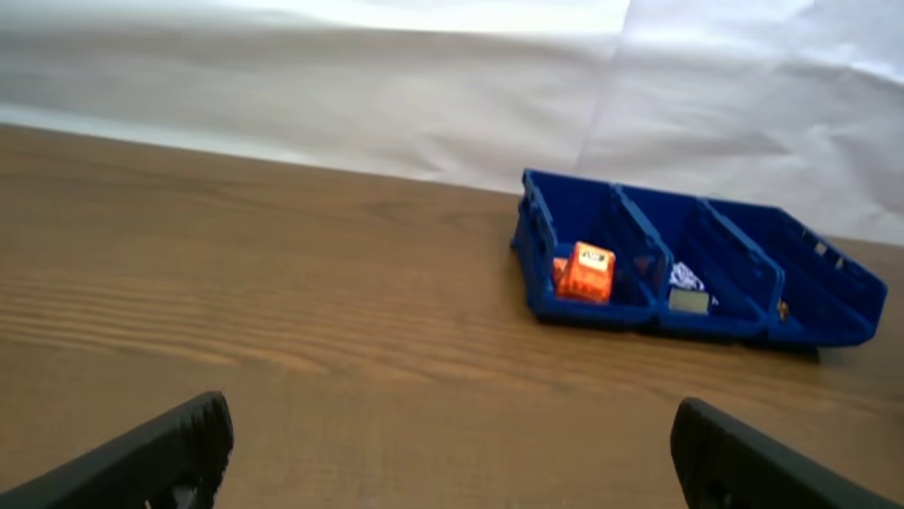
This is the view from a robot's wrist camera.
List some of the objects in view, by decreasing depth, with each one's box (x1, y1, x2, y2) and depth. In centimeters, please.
1. blue plastic bin: [513, 170, 667, 328]; 50.0 cm
2. blue plastic bin: [709, 199, 887, 346]; 42.4 cm
3. blue plastic bin: [622, 187, 784, 338]; 40.9 cm
4. orange box: [557, 242, 616, 303]; 39.2 cm

